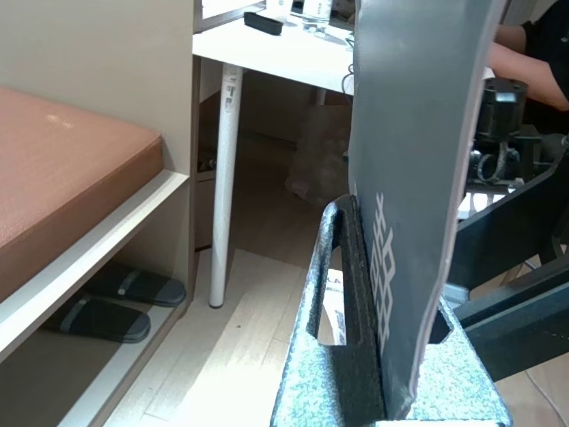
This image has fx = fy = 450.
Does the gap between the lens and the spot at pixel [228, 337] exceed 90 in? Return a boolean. False
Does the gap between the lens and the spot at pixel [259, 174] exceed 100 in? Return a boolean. False
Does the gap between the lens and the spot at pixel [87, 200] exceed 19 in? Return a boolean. True
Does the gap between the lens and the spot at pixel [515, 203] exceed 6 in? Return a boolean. True
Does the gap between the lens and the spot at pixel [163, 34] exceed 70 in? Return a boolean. False
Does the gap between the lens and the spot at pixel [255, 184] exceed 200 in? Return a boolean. False
